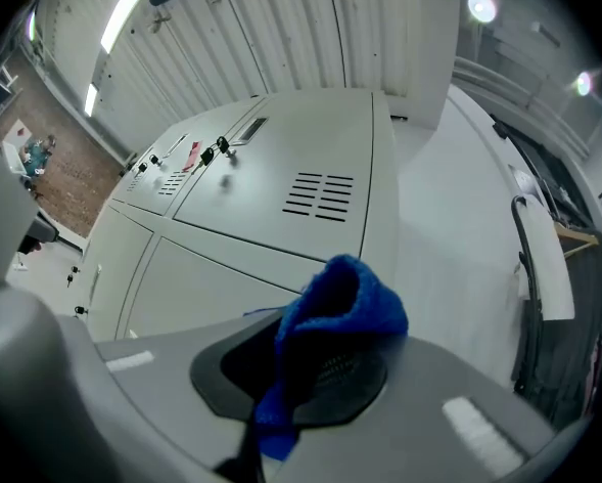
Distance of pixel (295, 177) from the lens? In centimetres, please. 17.7
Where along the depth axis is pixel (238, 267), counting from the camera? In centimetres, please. 14.4
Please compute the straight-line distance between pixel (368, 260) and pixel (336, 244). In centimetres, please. 3.1
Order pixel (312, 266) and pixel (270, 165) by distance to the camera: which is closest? pixel (312, 266)
